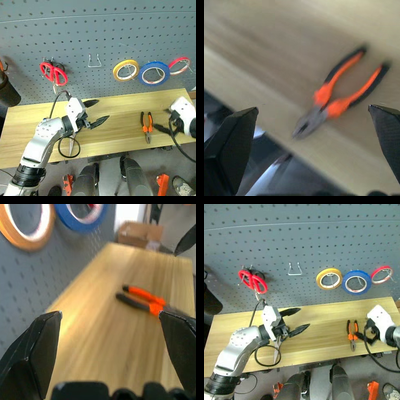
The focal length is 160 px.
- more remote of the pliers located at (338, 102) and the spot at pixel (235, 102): The spot at pixel (235, 102)
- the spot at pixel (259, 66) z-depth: 23.1 cm
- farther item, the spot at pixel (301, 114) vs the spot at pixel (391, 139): The spot at pixel (301, 114)
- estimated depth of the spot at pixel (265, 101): 22.2 cm
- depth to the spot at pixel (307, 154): 20.6 cm
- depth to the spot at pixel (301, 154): 20.6 cm
